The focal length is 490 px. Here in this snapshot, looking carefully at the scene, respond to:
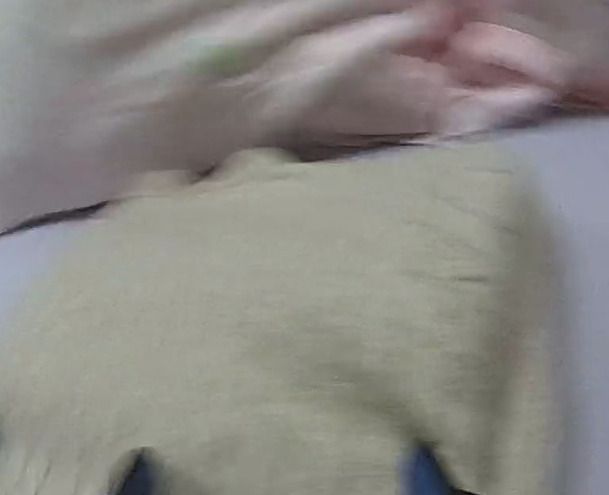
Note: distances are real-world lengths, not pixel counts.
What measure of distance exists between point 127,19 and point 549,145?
26.3 cm

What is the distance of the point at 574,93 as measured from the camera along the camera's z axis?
24.3 cm

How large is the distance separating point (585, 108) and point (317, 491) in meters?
0.258

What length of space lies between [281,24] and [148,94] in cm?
9.7

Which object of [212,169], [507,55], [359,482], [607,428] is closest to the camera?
[359,482]

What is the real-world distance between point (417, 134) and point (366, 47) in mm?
58

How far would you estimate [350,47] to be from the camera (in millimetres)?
259

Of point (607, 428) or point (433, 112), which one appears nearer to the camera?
point (607, 428)

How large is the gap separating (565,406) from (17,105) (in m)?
0.398

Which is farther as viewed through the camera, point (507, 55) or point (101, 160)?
point (101, 160)

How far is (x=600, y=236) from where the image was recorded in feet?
0.643

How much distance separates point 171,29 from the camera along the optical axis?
278 millimetres

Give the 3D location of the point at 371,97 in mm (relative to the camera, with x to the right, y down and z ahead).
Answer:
(37, -84, 263)

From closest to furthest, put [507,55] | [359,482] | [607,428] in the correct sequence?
[359,482]
[607,428]
[507,55]

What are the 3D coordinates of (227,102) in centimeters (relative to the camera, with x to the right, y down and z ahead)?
(-4.6, -9.1, 29.2)

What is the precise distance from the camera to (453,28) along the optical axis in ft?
0.854

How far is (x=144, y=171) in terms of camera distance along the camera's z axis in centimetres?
33.9

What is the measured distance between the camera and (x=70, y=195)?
371 millimetres

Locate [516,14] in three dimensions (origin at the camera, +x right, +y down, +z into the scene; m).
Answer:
(0.113, -0.131, 0.227)

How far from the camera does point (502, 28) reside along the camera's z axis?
238mm

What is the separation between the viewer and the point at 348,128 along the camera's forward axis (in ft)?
0.923

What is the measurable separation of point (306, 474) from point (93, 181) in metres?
0.309

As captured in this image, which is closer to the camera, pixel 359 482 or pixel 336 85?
pixel 359 482
